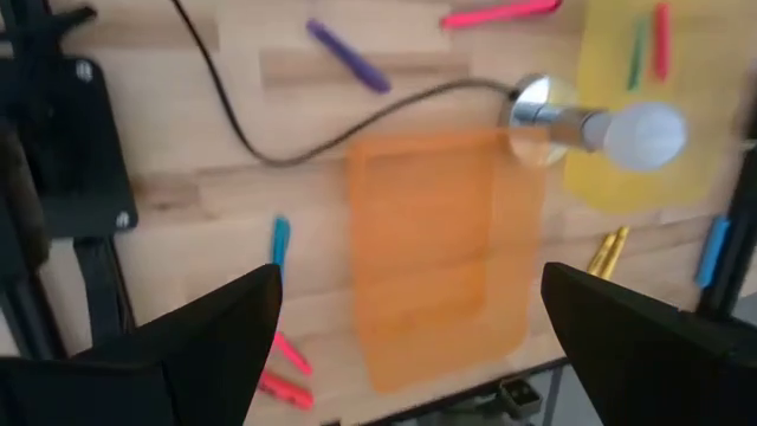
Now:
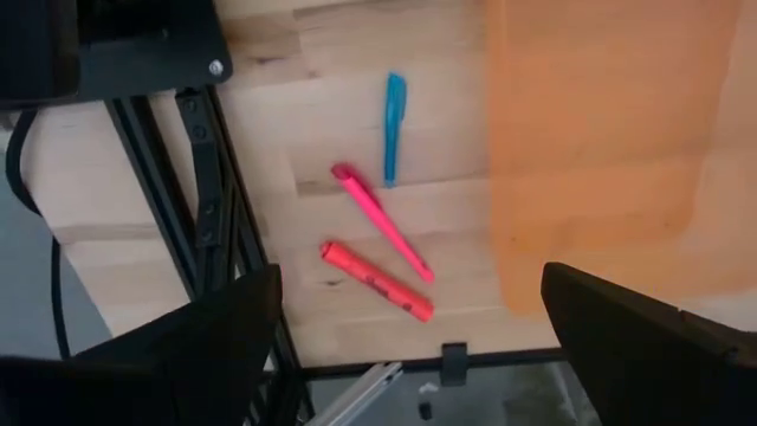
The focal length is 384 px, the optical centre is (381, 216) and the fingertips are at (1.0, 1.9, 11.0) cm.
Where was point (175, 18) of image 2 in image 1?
[86, 179]
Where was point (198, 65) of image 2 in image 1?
[103, 219]
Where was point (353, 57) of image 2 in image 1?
[245, 205]
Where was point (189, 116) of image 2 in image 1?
[90, 262]
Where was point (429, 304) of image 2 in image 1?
[309, 394]
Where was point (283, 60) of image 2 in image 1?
[183, 207]
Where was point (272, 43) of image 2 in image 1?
[172, 192]
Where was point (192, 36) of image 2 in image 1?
[101, 195]
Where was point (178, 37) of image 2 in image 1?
[86, 195]
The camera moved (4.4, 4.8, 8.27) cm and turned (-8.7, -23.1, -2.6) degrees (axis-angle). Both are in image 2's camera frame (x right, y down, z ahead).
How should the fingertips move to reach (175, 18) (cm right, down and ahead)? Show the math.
In image 1: (86, 179)
Lens distortion: small
Without the rotation = (86, 179) rotated by (8.7, 23.1, 2.6) degrees = (281, 122)
Disparity in x = 281 − 175 = 106 px
Pixels from centre = 281 − 381 = -100 px
Depth = (focal length × move right − pixels from centre × move ahead) ÷ disparity = (384 × 4.4 − (-100) × 8.27) ÷ 106 = (1689.6 − (-827)) ÷ 106 = 2516.6 ÷ 106 = 23.7 cm
Right of the camera ≈ -12.8 cm
Down from the camera ≈ -12.4 cm
From the fingertips = (right, down, depth) − fingertips = (-12.8, -12.4, 23.7) − (1.0, 1.9, 11.0) = (-13.8, -14.3, 12.7) cm
Would closing now pinch that exact spot? no
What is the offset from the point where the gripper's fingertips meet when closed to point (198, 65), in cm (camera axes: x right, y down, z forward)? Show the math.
In image 1: (103, 219)
Lens distortion: small
Without the rotation = (103, 219) rotated by (8.7, 23.1, 2.6) degrees = (293, 157)
Disparity in x = 293 − 198 = 95 px
Pixels from centre = 293 − 381 = -88 px
Depth = (focal length × move right − pixels from centre × move ahead) ÷ disparity = (384 × 4.4 − (-88) × 8.27) ÷ 95 = (1689.6 − (-727.76)) ÷ 95 = 2417.36 ÷ 95 = 25.4 cm
Right of the camera ≈ -12.3 cm
Down from the camera ≈ -10.1 cm
From the fingertips = (right, down, depth) − fingertips = (-12.3, -10.1, 25.4) − (1.0, 1.9, 11.0) = (-13.3, -12.0, 14.4) cm
Would closing now pinch that exact spot? no
